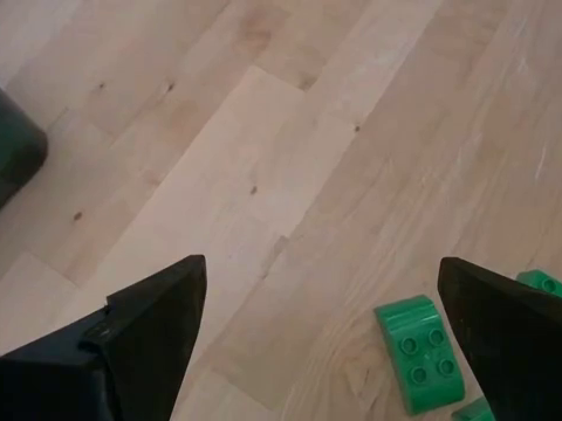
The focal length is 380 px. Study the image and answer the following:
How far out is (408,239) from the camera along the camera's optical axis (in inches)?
9.67

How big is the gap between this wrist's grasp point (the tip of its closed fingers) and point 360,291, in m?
0.137

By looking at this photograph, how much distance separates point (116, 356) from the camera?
0.065 m

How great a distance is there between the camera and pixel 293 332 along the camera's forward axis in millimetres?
231

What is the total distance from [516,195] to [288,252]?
0.523 feet

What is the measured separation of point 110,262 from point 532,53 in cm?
34.1

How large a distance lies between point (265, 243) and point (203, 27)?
0.583 feet

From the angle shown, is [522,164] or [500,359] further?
[522,164]

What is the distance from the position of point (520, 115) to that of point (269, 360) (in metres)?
0.244

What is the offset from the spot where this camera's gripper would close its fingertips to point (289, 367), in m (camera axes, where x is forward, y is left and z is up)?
(0.116, 0.007, -0.074)

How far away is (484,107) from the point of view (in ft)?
0.893

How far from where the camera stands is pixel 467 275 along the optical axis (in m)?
0.090

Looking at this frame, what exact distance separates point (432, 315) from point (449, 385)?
38 millimetres

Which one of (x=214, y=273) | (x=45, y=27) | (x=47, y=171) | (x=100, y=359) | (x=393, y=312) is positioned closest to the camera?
(x=100, y=359)

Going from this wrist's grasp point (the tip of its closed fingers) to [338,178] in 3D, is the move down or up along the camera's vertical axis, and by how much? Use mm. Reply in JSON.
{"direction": "up", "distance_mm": 42}

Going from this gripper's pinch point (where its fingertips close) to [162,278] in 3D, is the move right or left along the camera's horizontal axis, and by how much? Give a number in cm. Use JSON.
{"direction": "left", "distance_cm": 4.0}

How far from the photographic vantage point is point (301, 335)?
230 millimetres

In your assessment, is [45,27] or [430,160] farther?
[45,27]

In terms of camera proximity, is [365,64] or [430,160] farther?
[365,64]

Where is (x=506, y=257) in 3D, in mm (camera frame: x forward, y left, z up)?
(241, -146, -31)

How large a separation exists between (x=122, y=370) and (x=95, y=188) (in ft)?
0.725

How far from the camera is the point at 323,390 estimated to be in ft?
0.724

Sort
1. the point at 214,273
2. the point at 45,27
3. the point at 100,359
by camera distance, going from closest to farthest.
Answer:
1. the point at 100,359
2. the point at 214,273
3. the point at 45,27

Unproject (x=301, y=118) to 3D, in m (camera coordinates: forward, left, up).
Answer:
(0.272, -0.015, 0.065)

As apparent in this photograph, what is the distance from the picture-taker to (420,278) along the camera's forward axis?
23.8 cm

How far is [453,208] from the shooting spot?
25.1 cm

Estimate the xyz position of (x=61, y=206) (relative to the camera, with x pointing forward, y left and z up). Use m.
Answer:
(0.257, 0.148, 0.003)
